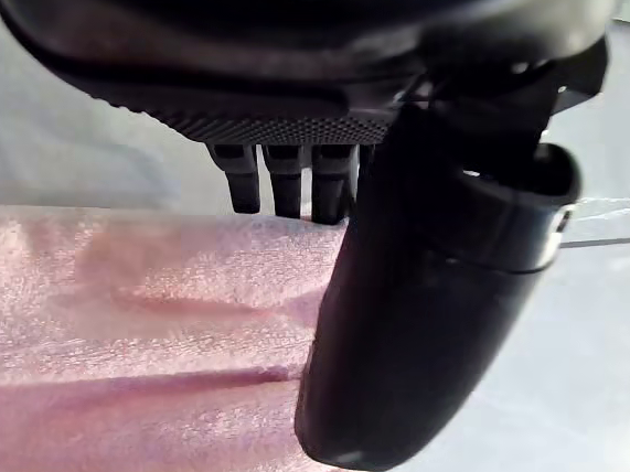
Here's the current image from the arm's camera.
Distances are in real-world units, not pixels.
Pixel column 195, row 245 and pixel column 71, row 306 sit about 2.4in from each other.
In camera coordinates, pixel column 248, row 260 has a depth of 7.3in.
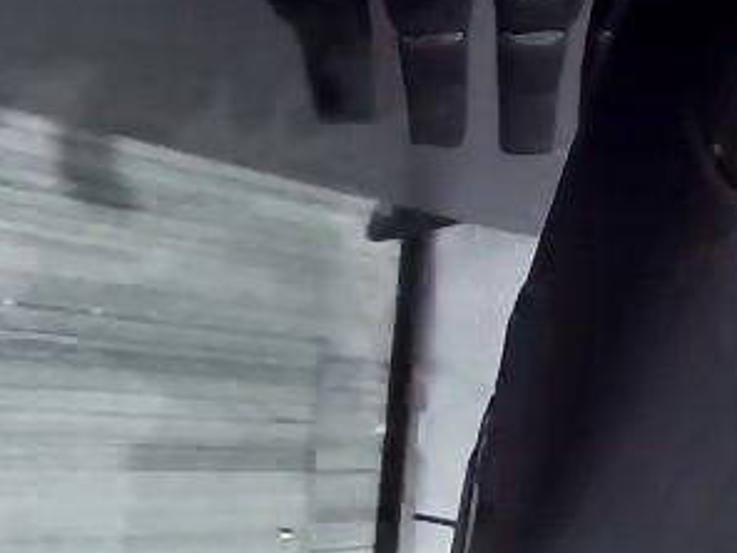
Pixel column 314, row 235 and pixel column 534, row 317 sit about 28.5in from each other.
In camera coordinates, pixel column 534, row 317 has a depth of 2.4in.
